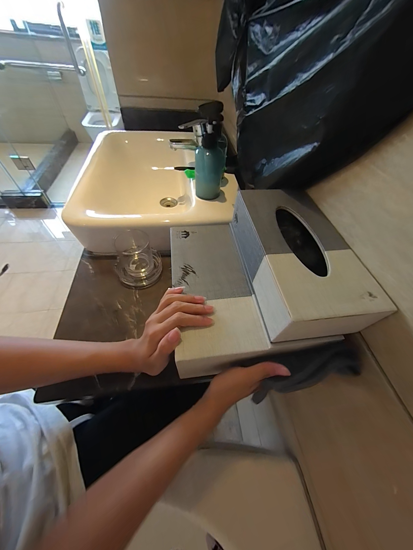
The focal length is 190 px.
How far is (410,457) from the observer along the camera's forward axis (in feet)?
1.342

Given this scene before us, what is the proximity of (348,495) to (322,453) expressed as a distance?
0.101m

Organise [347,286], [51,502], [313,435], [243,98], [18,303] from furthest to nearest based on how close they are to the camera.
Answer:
[18,303]
[313,435]
[243,98]
[51,502]
[347,286]

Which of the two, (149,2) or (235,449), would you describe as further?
(149,2)

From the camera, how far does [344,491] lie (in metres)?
0.425

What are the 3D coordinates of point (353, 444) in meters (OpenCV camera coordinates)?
(0.374, 0.433, 0.495)

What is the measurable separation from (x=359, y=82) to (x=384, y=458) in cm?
70.2

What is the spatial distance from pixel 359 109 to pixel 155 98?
3.293ft

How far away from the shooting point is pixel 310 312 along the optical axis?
19.8cm

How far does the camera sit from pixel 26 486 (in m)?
0.260

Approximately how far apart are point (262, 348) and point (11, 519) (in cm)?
36.1

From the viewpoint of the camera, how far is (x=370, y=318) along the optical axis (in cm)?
21.4

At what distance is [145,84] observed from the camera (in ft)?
3.123

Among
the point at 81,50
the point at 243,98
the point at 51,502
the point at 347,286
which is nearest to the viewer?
the point at 347,286

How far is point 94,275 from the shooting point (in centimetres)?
46.3

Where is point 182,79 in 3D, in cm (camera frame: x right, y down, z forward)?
(-11.6, -92.8, 92.1)

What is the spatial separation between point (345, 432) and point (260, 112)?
0.782m

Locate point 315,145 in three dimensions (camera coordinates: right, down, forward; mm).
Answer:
(142, -170, 254)

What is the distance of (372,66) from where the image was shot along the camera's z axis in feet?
0.575

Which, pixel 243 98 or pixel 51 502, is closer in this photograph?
pixel 51 502

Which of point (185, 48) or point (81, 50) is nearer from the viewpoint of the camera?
point (185, 48)

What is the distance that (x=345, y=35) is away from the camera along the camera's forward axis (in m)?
0.195

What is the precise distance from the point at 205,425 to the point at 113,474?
12.9cm
